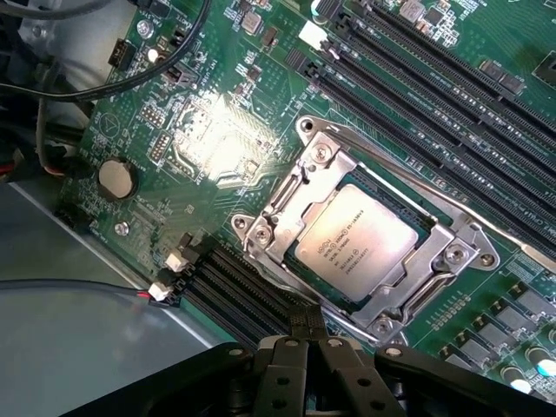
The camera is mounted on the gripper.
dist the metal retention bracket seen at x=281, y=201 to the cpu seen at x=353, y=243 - 36 mm
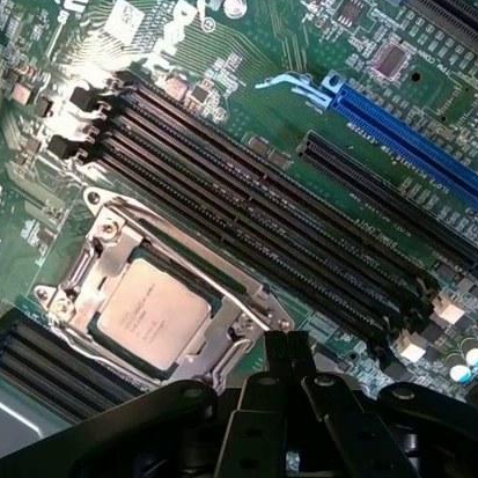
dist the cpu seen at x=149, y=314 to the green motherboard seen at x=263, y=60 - 110 mm
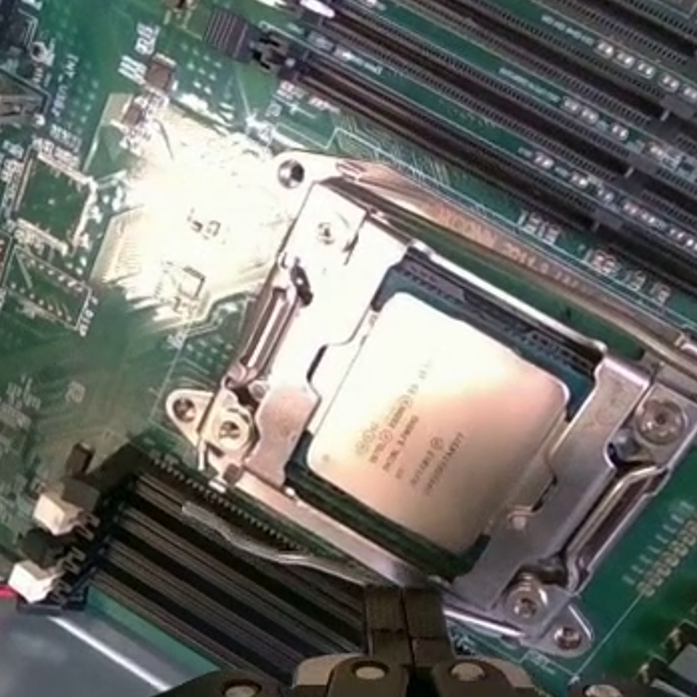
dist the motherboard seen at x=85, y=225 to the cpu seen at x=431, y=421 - 83 mm
